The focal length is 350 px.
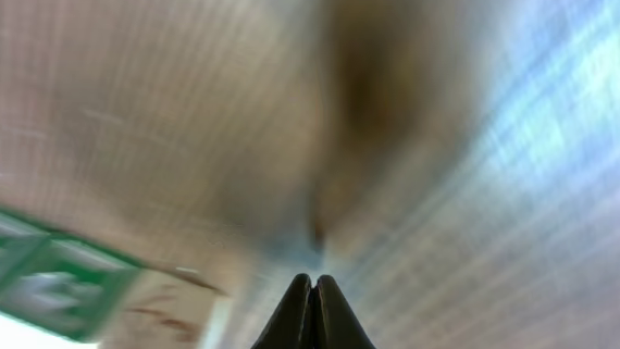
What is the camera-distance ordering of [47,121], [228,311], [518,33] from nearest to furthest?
1. [518,33]
2. [47,121]
3. [228,311]

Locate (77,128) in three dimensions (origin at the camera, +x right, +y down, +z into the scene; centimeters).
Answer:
(-6.0, -1.2, 9.1)

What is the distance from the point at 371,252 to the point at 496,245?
0.031 m

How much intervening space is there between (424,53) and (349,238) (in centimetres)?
5.2

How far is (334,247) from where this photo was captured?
99 millimetres

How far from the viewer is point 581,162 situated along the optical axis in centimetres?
7.1

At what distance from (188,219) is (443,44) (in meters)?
0.081

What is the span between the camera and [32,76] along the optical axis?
84mm

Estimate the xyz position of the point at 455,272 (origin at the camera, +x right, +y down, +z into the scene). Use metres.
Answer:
(0.039, 0.026, 0.096)

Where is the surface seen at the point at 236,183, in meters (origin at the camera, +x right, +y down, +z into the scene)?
(-0.019, 0.002, 0.092)

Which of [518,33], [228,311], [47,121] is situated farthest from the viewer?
[228,311]

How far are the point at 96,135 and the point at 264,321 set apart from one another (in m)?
0.082

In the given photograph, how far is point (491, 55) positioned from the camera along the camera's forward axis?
0.062 m

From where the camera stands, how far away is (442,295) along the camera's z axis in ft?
0.334

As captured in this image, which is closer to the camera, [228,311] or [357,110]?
[357,110]

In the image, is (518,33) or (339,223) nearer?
(518,33)

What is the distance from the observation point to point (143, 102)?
8.2 cm

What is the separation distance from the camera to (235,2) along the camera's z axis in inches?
2.57

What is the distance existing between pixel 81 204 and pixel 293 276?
6.9cm

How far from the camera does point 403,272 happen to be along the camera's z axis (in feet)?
0.326

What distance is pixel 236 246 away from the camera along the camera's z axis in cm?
10.6

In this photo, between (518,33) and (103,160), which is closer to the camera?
(518,33)
